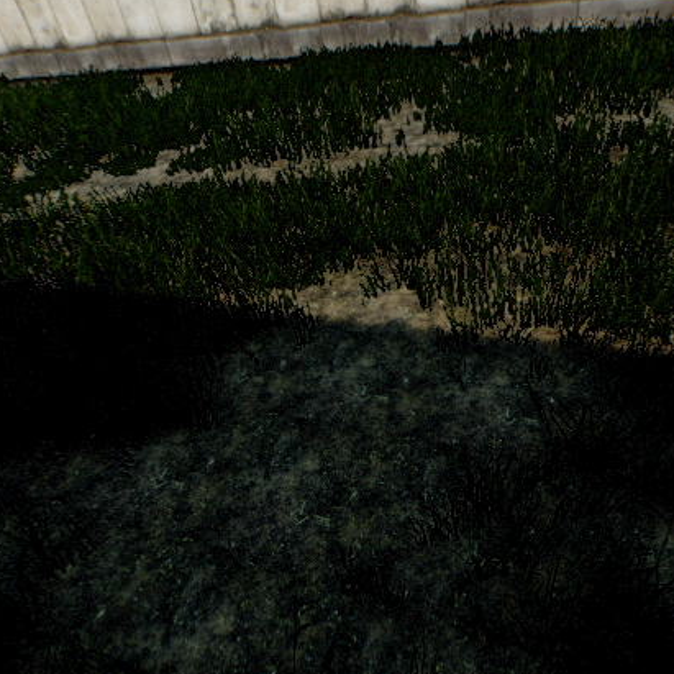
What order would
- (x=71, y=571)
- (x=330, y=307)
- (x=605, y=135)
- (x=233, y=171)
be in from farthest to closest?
(x=233, y=171)
(x=605, y=135)
(x=330, y=307)
(x=71, y=571)

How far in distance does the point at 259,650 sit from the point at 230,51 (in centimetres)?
1578

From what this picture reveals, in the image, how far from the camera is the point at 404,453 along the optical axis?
318cm

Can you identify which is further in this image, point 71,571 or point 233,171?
point 233,171

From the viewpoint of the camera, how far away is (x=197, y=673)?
240 cm

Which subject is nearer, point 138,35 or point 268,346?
point 268,346

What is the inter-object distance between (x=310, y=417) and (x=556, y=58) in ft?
31.2

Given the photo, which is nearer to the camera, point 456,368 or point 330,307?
point 456,368

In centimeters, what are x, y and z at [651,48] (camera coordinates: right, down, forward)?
(577, -524, 928)

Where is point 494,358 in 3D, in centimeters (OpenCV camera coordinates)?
(116, 16, 372)

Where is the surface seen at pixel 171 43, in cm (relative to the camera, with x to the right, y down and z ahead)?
(-454, -819, 1560)

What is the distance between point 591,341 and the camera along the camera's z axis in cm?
348

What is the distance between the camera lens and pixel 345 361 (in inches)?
158

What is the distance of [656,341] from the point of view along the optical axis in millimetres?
3476

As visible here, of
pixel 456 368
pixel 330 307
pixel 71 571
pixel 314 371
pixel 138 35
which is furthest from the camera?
pixel 138 35

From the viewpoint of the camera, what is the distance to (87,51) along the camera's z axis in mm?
16917

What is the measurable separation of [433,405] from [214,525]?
5.06 feet

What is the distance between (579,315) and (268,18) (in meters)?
13.4

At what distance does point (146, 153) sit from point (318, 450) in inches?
302

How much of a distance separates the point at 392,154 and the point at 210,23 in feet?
33.3

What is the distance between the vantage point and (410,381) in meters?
3.69

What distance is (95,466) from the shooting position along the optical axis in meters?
3.60

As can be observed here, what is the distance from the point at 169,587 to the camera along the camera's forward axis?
277cm
